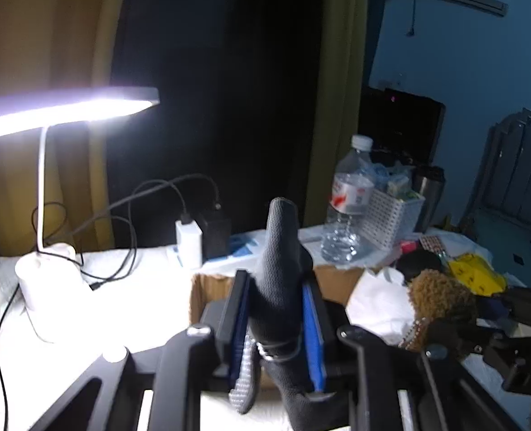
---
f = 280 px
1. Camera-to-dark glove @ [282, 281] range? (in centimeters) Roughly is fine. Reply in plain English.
In camera coordinates, the dark glove @ [282, 281] has a depth of 11 centimeters.
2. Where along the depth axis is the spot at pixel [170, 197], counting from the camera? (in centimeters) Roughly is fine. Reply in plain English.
The range from the camera to the spot at pixel [170, 197] is 82 centimeters.
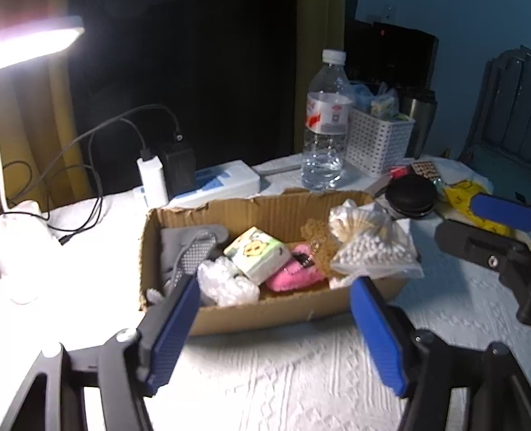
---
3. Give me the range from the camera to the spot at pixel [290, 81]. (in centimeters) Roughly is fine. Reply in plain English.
The depth of the spot at pixel [290, 81] is 93 centimeters.
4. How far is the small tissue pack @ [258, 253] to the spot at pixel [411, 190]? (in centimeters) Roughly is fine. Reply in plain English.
The straight-line distance between the small tissue pack @ [258, 253] and the spot at pixel [411, 190] is 28 centimeters.
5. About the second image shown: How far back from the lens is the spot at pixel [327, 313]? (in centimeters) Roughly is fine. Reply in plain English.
The spot at pixel [327, 313] is at a depth of 25 centimeters.
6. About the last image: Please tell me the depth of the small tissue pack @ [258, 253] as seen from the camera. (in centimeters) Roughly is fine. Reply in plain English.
The small tissue pack @ [258, 253] sits 26 centimeters from the camera.
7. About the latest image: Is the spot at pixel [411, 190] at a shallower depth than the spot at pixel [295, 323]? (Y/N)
N
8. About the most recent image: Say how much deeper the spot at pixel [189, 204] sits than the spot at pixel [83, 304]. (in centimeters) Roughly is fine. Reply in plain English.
Relative to the camera, the spot at pixel [189, 204] is deeper than the spot at pixel [83, 304] by 13 centimeters.
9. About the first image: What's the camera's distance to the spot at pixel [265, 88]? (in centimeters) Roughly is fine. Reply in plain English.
The distance between the lens and the spot at pixel [265, 88] is 89 centimeters.
